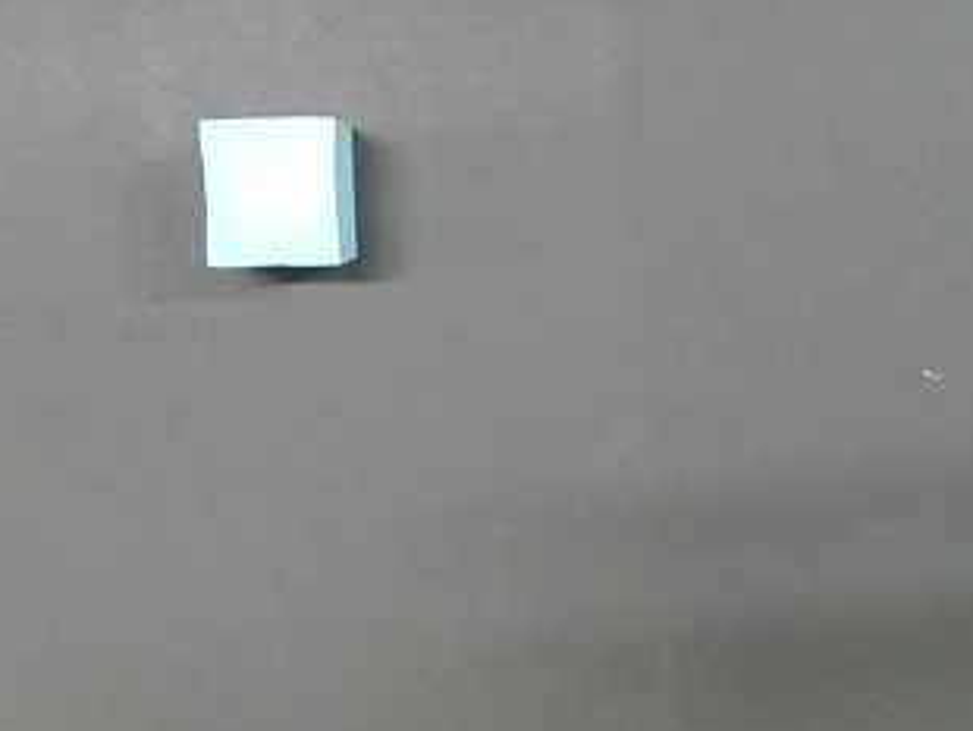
- Is the blue block more than 30 millimetres in width?
- Yes
